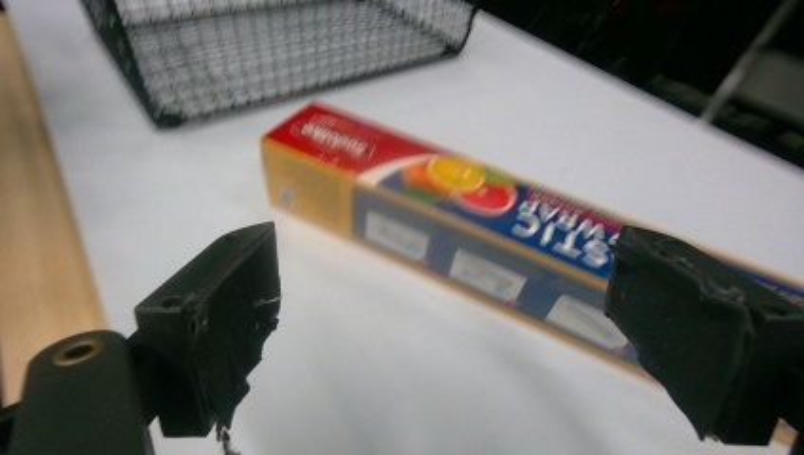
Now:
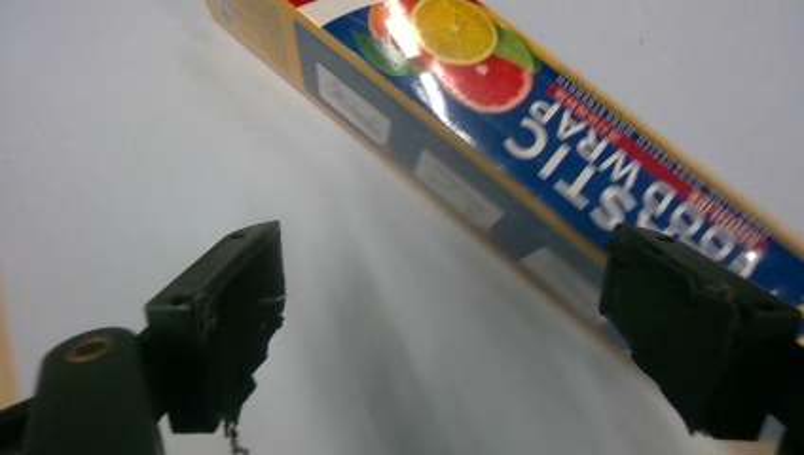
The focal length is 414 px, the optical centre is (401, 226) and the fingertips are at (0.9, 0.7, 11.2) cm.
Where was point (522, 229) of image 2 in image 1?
[541, 286]
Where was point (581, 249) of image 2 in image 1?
[588, 283]
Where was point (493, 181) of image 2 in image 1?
[512, 255]
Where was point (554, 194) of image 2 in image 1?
[554, 253]
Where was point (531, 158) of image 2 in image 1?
[532, 235]
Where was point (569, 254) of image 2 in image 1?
[581, 293]
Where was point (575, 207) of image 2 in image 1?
[571, 258]
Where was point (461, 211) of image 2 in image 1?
[492, 293]
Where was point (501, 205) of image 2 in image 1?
[522, 273]
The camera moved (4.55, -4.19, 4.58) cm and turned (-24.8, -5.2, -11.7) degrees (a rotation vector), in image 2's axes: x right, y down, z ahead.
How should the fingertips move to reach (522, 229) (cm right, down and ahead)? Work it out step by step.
Same point in image 1: (541, 286)
Lens distortion: small
Corrected for the turn = (541, 286) rotated by (24.8, 5.2, 11.7) degrees = (590, 137)
Disparity in y = 137 - 229 = -92 px
Pixels from centre = 137 - 226 = -89 px
Depth = (focal length * move down - pixels from centre * move ahead) / disparity = (414 * (-4.19) - (-89) * 4.58) / (-92) = (-1734.66 - (-407.62)) / (-92) = -1327.04 / (-92) = 14.4 cm
Right of the camera = (x - centre x) * depth / focal length = (522 - 401) * 14.4 / 414 = 4.2 cm
Down from the camera = (y - centre y) * depth / focal length = (229 - 226) * 14.4 / 414 = 0.1 cm
Offset = (right, down, depth) - fingertips = (4.2, 0.1, 14.4) - (0.9, 0.7, 11.2) = (3.3, -0.6, 3.2) cm
Would closing now pinch that exact spot? no
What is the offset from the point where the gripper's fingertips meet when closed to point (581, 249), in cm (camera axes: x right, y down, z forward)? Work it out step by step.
Same point in image 1: (588, 283)
Lens distortion: small
Corrected for the turn = (588, 283) rotated by (24.8, 5.2, 11.7) degrees = (641, 144)
Disparity in y = 144 - 249 = -105 px
Pixels from centre = 144 - 226 = -82 px
Depth = (focal length * move down - pixels from centre * move ahead) / disparity = (414 * (-4.19) - (-82) * 4.58) / (-105) = (-1734.66 - (-375.56)) / (-105) = -1359.1 / (-105) = 12.9 cm
Right of the camera = (x - centre x) * depth / focal length = (581 - 401) * 12.9 / 414 = 5.6 cm
Down from the camera = (y - centre y) * depth / focal length = (249 - 226) * 12.9 / 414 = 0.7 cm
Offset = (right, down, depth) - fingertips = (5.6, 0.7, 12.9) - (0.9, 0.7, 11.2) = (4.7, 0.0, 1.7) cm
Would closing now pinch that exact spot? no
